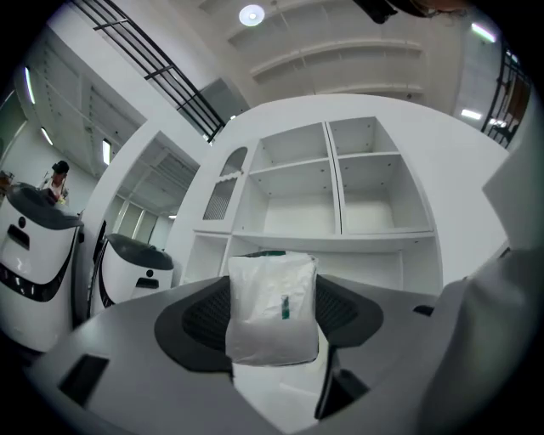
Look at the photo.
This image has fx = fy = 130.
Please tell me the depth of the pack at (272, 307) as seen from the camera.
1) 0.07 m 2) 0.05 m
1
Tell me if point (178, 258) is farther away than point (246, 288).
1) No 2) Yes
2
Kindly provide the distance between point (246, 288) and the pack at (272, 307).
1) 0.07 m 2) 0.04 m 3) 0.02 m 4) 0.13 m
3
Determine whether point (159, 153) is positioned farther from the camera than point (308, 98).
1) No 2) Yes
2
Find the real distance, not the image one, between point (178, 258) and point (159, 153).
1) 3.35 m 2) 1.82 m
2
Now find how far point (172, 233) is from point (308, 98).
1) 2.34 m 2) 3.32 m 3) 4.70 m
1
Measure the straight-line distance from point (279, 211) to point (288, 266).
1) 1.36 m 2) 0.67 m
2
